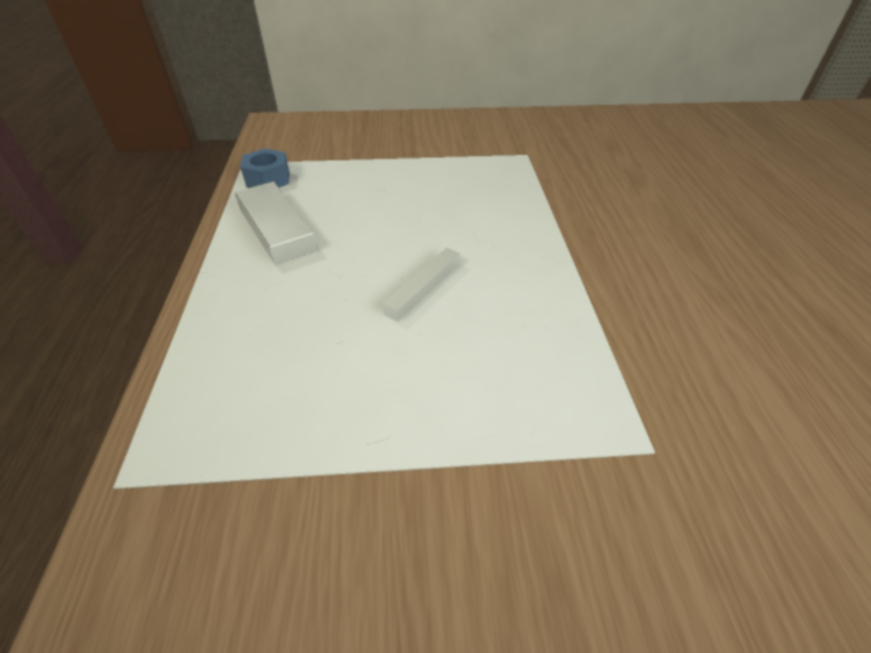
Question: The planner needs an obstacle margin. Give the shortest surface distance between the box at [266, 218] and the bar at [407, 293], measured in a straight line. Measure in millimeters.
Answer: 87

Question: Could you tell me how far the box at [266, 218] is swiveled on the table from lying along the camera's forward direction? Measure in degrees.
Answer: 32

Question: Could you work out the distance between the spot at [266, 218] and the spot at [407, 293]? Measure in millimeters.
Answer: 139

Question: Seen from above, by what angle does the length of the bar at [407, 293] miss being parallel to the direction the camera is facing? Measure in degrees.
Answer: 35

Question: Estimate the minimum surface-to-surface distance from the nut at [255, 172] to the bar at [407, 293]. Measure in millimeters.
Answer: 180

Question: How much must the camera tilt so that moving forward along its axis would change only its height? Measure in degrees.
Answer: 44

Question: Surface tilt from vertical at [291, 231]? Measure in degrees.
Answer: 89

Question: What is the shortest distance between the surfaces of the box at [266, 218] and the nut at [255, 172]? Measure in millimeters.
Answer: 16

